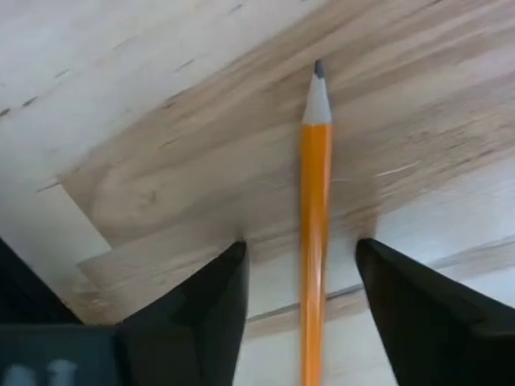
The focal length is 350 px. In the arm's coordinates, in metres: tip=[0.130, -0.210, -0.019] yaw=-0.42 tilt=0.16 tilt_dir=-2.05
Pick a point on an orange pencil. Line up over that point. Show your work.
Orange pencil: pixel (312, 226)
Going straight down, the gripper lands at: (304, 256)
Gap right in the picture ≈ 0.002 m
Gap up in the picture ≈ 0.013 m
Picture right, in the arm's axes = (cos(yaw), sin(yaw)) = (cos(-0.42), sin(-0.42)) = (0.913, -0.408)
Picture up, in the arm's axes = (-sin(yaw), cos(yaw)) = (0.408, 0.913)
Move = gap right * picture right + gap up * picture up = 0.002 * (0.913, -0.408) + 0.013 * (0.408, 0.913) = (0.007, 0.011) m
Target = tip + move = (0.130, -0.210) + (0.007, 0.011) = (0.137, -0.199) m
Distance to move = sqrt(0.007^2 + 0.011^2) = 0.013 m
Lined up before the move (within 0.02 m)? 0.013 < 0.02, so yes
